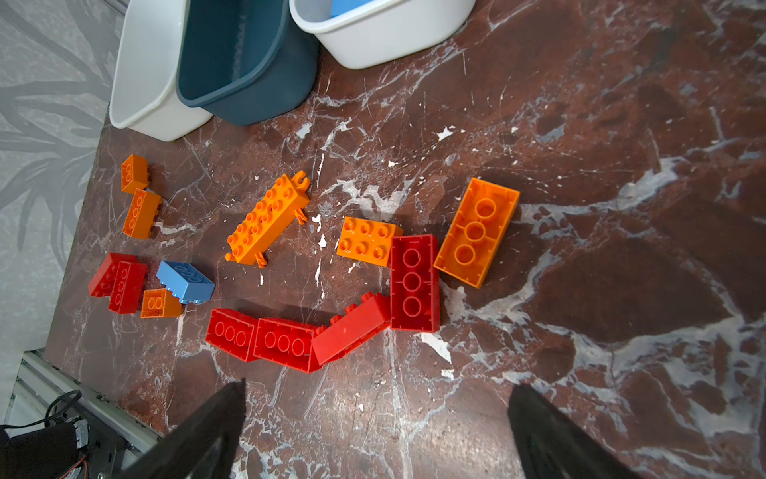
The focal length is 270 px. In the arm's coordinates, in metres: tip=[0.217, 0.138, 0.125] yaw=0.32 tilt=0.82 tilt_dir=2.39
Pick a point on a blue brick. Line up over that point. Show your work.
Blue brick: at (184, 282)
Spot straight below the gripper: (443, 349)
Error right in the image ≈ -0.266 m
Error up in the image ≈ 0.053 m
Image right, in the arm's axes = (cos(yaw), sin(yaw)) = (cos(0.32), sin(0.32)) = (0.949, 0.315)
Image up, in the arm's axes = (-sin(yaw), cos(yaw)) = (-0.315, 0.949)
Move = error right × image right + error up × image up = -0.266 × (0.949, 0.315) + 0.053 × (-0.315, 0.949) = (-0.269, -0.033) m
Goal = tip + move = (0.217, 0.138) + (-0.269, -0.033) = (-0.052, 0.105) m
Length of the move = √((-0.269)² + (-0.033)²) = 0.271 m
Lined up to begin with (within 0.02 m)? 0.271 ≥ 0.02, so no
